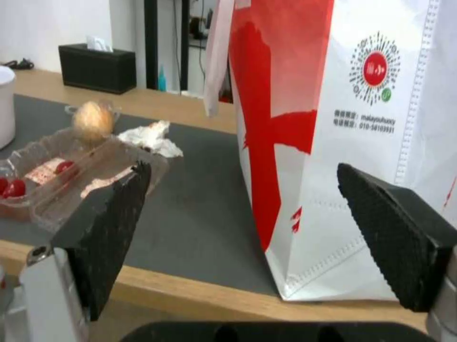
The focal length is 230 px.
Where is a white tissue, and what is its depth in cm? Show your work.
Location: (95, 43)
Opposite edges: (87, 42), (109, 45)
Apparent span = sqrt((109 - 87)^2 + (45 - 42)^2) = 22 px
Actual span: about 7.8 cm
Depth = focal length * actual span / apparent span = 230 * 7.8 / 22 = 81.5 cm
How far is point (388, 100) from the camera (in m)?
0.20
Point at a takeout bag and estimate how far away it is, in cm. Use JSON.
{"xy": [342, 81], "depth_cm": 20.0}
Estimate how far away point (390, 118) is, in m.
0.21
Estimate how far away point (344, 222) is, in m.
0.24
